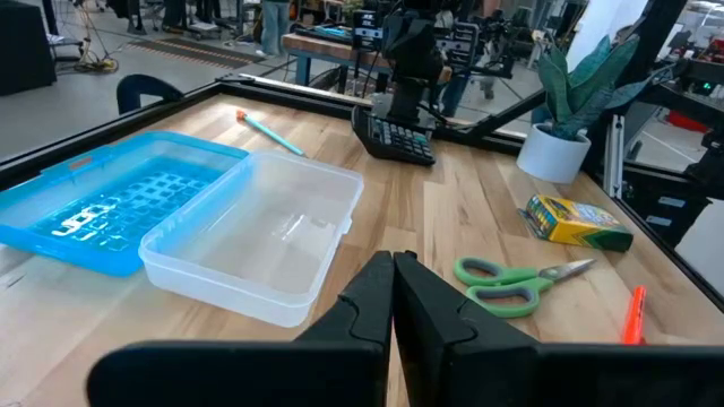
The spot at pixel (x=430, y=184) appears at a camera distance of 52.2 cm.
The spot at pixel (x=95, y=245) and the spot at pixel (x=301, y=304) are 19.4 cm apart.
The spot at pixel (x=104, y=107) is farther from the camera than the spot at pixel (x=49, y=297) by 239.4 cm.
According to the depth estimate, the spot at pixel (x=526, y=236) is 44.4 cm from the camera.
